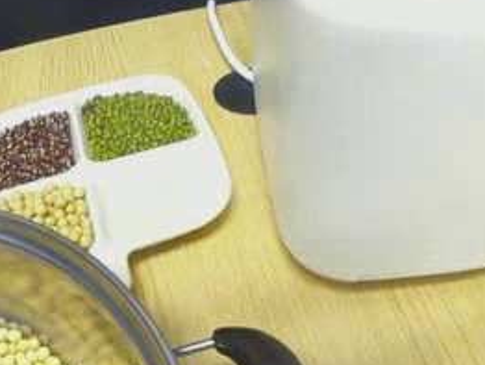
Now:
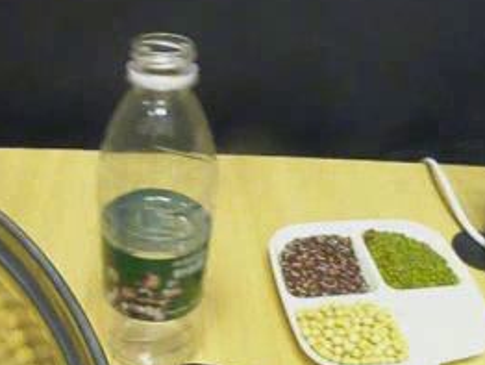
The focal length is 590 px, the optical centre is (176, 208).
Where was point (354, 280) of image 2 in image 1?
[58, 161]
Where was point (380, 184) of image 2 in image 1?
[142, 42]
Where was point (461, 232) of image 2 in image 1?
[229, 73]
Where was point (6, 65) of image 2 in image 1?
out of view
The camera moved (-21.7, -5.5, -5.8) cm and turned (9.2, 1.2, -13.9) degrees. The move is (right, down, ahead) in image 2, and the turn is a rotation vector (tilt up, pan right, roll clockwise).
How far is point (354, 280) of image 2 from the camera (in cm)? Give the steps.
Same point in image 1: (58, 161)
Lens distortion: too large to triangulate
Estimated depth: about 43.2 cm
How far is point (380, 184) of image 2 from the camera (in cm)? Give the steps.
Same point in image 1: (142, 42)
Lens distortion: too large to triangulate
Estimated depth: about 58.4 cm
